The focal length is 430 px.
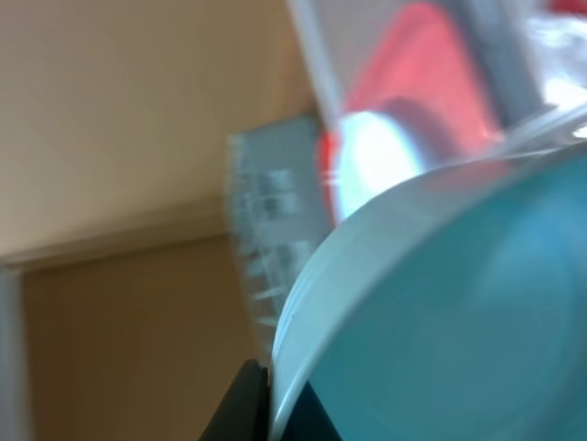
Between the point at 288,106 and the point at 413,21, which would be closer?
the point at 413,21

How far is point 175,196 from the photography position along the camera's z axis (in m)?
1.03

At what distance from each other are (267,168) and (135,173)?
43.5cm

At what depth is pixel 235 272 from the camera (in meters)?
1.24

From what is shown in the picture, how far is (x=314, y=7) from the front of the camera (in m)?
0.45

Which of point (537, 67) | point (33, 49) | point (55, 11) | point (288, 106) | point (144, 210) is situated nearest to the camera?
point (537, 67)

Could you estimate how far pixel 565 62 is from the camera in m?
0.18

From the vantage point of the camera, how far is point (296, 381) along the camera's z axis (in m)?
0.07

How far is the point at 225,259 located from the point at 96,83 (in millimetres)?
741

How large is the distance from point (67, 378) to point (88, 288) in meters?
0.25

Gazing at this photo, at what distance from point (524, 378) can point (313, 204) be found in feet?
1.36

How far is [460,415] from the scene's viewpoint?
135 mm

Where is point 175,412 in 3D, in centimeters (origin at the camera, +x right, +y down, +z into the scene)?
(-31.9, 52.1, 112.6)

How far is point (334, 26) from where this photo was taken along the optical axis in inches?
16.44

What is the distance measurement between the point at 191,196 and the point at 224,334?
408 mm

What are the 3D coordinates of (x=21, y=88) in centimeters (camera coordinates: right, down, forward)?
(-36.2, -17.6, 54.2)

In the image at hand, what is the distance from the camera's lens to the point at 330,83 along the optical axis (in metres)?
0.47

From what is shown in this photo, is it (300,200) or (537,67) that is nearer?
(537,67)

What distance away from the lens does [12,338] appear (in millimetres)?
1142

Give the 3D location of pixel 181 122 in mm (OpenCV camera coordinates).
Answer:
(-196, -170, 727)

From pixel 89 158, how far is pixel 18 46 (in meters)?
0.31

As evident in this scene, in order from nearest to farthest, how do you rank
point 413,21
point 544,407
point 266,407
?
1. point 266,407
2. point 544,407
3. point 413,21

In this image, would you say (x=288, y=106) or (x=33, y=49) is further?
(x=288, y=106)
